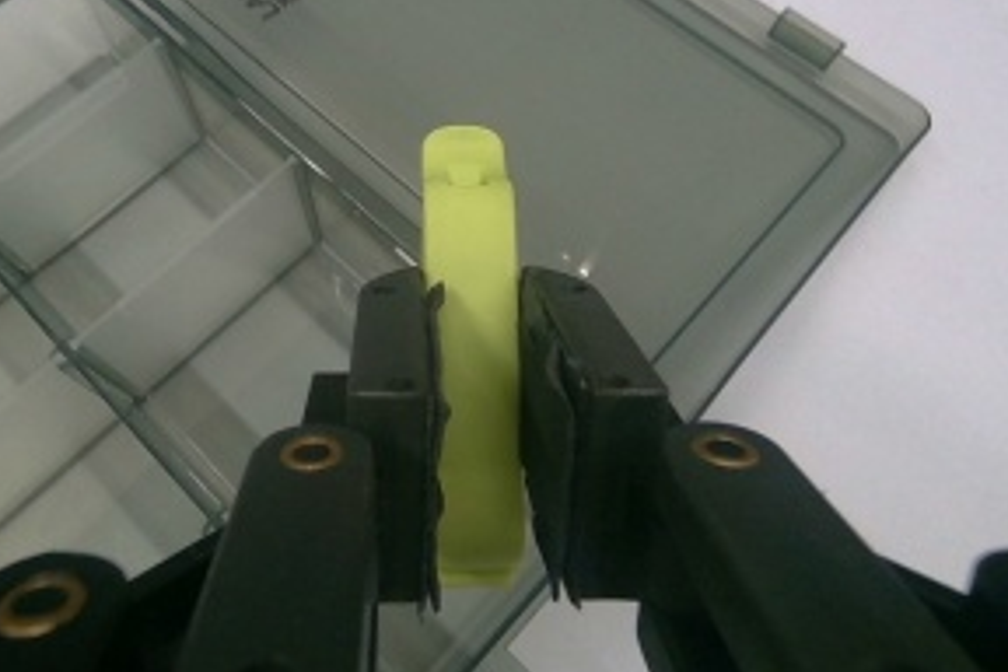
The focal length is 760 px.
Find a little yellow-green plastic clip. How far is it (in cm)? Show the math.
Location: (470, 257)
Opposite edges: (467, 127), (479, 585)
Span in pixels = sqrt((479 - 467)**2 + (585 - 127)**2) = 458 px
Real span ~ 5.6 cm
Depth = focal length * real span / span in pixels = 760 * 5.6 / 458 = 9.3 cm
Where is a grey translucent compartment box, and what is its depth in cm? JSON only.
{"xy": [26, 250], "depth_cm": 19.4}
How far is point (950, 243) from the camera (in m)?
0.205
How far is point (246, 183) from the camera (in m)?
0.214
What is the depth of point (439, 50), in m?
0.225
